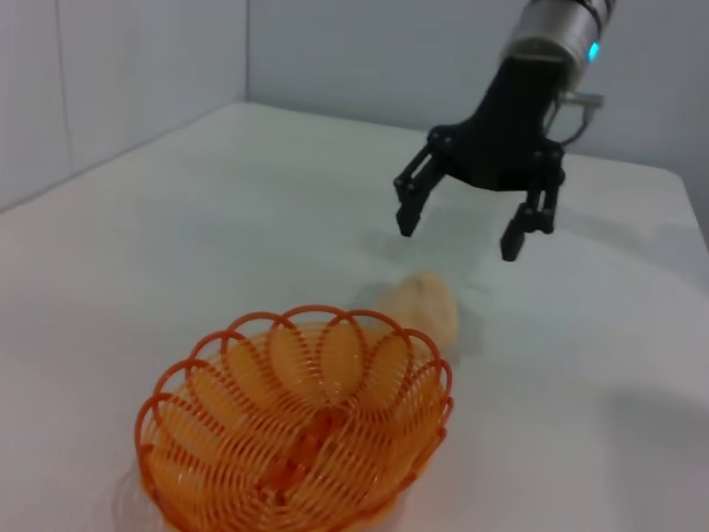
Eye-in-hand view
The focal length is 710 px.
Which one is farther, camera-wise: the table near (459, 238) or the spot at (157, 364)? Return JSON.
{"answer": "table near (459, 238)"}
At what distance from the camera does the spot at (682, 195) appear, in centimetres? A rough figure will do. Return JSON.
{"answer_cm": 83}
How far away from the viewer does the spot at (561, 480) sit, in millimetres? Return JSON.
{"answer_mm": 398}
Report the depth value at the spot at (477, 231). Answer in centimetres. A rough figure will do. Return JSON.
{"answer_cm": 68}
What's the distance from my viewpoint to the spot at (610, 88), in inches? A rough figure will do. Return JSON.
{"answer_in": 35}
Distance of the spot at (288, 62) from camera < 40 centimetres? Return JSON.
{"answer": false}
